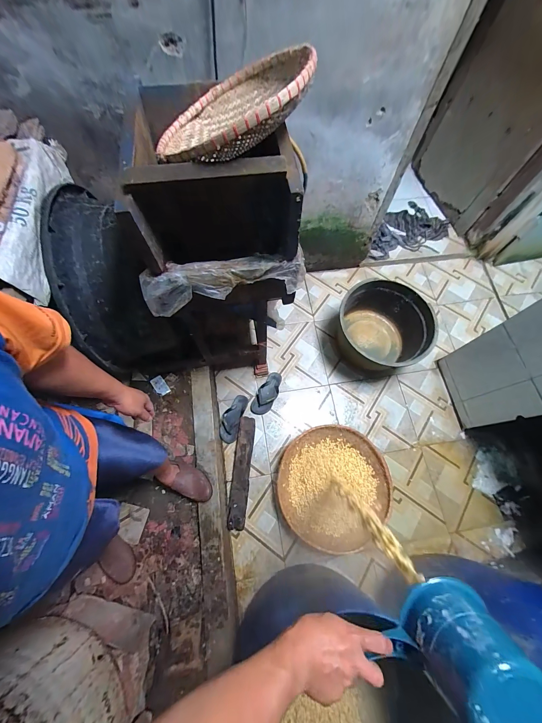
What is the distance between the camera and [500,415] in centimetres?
120.2

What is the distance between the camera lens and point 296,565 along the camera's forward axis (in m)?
1.224

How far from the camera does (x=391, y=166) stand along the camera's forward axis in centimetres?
116.4

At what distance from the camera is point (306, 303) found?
1673mm

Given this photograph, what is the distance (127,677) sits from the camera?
0.815 metres

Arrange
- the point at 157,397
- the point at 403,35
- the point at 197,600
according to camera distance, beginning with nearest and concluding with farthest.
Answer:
the point at 403,35 → the point at 197,600 → the point at 157,397

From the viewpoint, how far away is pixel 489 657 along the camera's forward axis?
0.315 metres

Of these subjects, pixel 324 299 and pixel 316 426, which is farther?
pixel 324 299

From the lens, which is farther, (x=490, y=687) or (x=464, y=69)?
(x=464, y=69)

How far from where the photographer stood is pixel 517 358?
112.7 centimetres

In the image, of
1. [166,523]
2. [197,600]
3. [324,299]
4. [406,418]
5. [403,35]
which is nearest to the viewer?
[403,35]

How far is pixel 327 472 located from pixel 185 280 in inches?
42.57

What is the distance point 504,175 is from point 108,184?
78.45 inches

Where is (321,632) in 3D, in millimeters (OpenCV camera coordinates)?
(71, 385, 385)

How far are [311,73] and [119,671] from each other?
60.96 inches

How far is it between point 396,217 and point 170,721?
7.495ft

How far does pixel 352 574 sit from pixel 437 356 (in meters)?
1.223

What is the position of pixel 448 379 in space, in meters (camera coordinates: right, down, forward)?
(0.991, 0.100, 1.515)

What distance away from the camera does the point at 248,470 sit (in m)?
1.327

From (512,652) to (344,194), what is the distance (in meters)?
1.472

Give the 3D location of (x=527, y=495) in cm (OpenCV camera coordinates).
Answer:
(125.8, 65.7, 133.0)

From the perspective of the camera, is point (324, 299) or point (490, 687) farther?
point (324, 299)

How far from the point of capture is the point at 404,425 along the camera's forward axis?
1.466m
